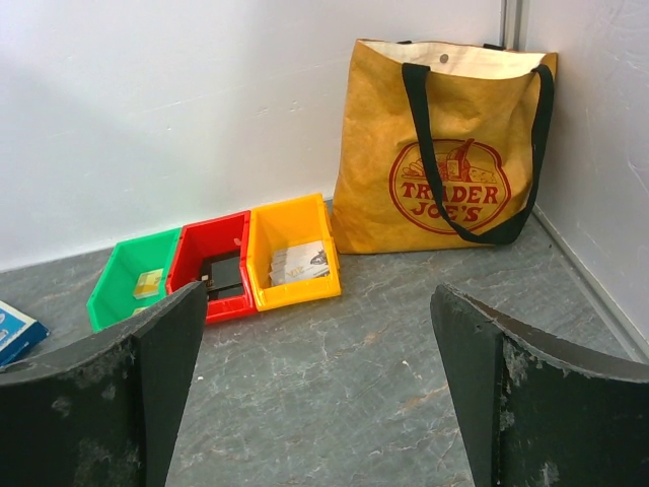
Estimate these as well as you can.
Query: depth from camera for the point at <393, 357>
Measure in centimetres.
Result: 48.2 cm
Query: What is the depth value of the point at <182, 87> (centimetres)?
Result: 66.5 cm
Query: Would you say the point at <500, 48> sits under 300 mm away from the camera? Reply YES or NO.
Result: NO
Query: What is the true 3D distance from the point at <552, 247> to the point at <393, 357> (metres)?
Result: 0.281 m
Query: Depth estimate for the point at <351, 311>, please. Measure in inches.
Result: 21.6 in
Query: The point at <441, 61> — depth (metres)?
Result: 0.621 m
